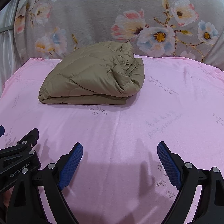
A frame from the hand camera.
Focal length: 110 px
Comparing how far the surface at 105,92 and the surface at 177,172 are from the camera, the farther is the surface at 105,92.
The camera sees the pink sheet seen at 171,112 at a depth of 20.3cm.
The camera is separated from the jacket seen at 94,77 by 19.0cm.
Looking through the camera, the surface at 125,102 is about 23.4cm away.
